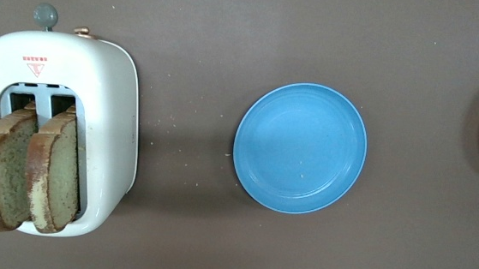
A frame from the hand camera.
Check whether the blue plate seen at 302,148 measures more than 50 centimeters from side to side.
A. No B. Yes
A
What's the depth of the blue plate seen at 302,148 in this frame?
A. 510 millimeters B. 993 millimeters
A
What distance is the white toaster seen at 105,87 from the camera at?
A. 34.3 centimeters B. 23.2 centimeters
A
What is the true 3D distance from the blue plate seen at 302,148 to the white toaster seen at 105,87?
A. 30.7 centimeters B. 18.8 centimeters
A
